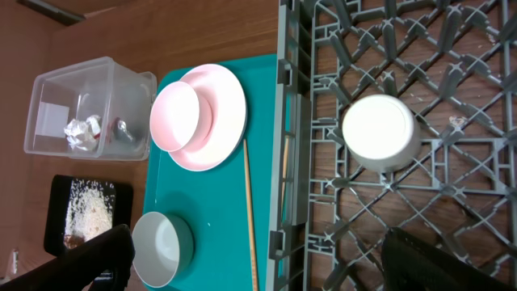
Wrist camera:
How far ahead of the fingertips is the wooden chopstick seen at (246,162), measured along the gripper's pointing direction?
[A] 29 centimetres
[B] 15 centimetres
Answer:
[A]
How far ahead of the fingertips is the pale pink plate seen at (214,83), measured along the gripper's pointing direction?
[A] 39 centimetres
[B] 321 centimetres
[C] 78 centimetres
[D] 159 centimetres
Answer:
[A]
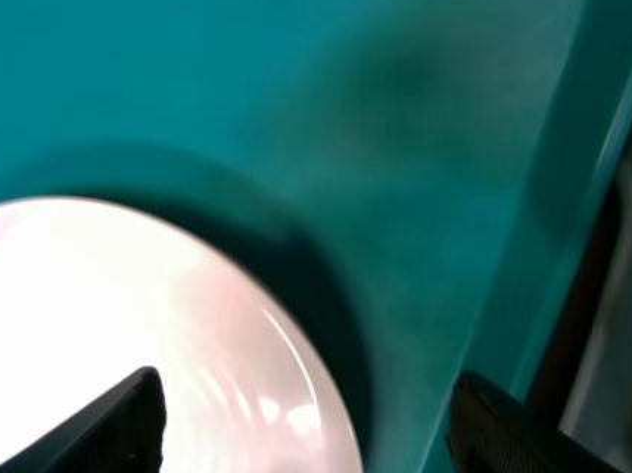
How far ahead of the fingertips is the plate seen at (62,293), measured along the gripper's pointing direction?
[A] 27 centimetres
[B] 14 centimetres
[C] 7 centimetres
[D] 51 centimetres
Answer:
[C]
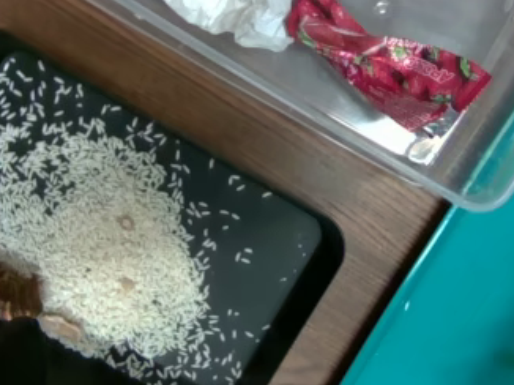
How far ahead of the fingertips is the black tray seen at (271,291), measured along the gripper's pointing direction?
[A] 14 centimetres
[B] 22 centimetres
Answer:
[B]
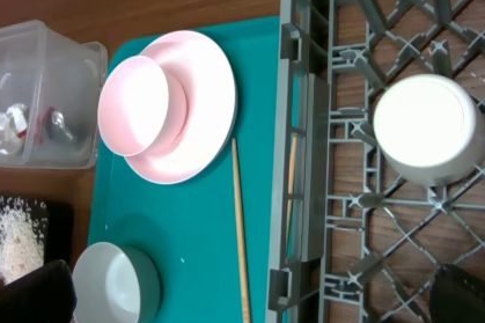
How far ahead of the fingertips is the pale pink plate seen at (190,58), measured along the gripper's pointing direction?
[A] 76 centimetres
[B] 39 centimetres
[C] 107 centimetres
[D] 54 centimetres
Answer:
[B]
